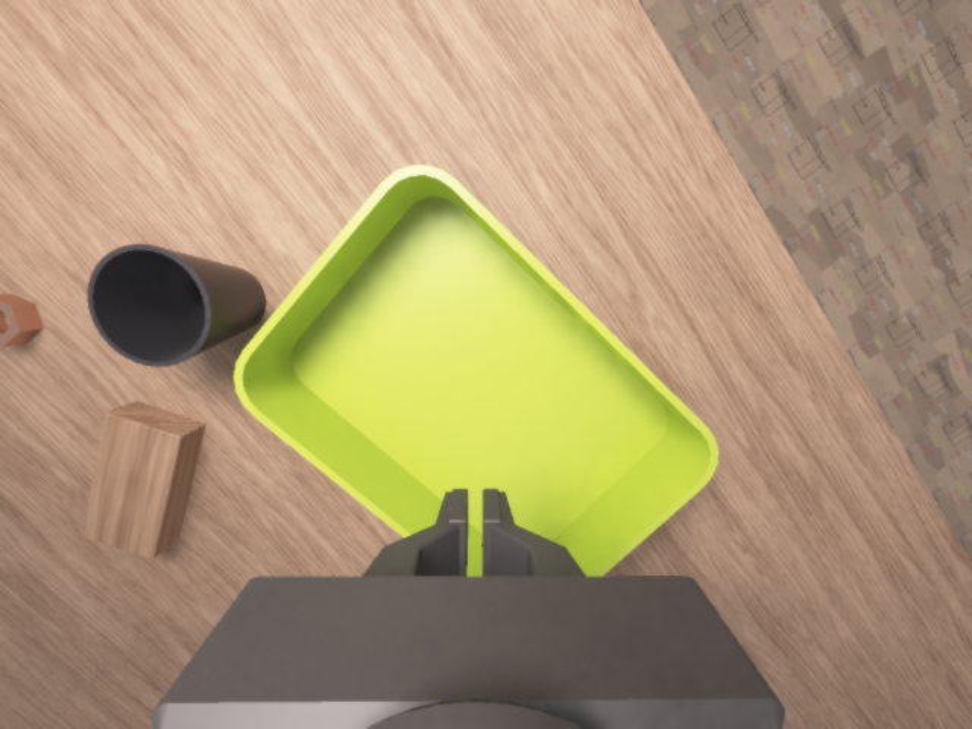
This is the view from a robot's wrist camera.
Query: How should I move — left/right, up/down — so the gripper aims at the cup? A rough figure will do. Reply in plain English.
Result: Before approaching the cup, the arm must first move 20 cm to the left and 7 cm up.
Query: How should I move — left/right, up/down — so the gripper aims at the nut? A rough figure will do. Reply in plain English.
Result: Before approaching the nut, the arm must first move 32 cm to the left and 6 cm up.
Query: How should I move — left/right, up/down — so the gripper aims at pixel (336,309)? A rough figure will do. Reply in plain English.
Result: Before approaching pixel (336,309), the arm must first move 10 cm to the left and 7 cm up.
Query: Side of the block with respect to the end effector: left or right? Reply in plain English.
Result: The lateral correction needed for the block is to the left.
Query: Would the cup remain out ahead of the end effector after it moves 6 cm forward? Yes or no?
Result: yes
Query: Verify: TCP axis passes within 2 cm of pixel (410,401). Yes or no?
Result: no
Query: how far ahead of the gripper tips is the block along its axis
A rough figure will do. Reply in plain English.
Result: Along the tool axis, the block sits beyond the tool tip by 14 cm.
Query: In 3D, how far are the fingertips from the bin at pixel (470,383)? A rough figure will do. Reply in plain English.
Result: The bin lies roughly 16 cm from the fingertips.
